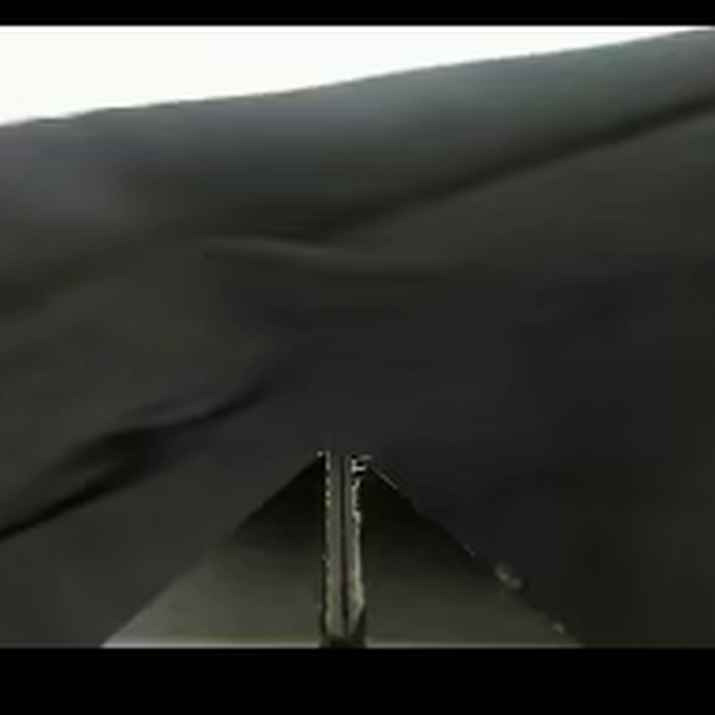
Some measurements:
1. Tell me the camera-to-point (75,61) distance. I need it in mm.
about 227 mm
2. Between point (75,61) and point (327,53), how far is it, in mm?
about 79 mm
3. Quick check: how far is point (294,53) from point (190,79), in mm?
about 35 mm
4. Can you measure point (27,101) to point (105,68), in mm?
about 23 mm
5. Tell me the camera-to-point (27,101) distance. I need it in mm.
about 221 mm
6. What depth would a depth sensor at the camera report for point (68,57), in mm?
about 226 mm
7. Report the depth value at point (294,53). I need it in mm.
about 264 mm
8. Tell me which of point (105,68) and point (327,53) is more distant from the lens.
point (327,53)
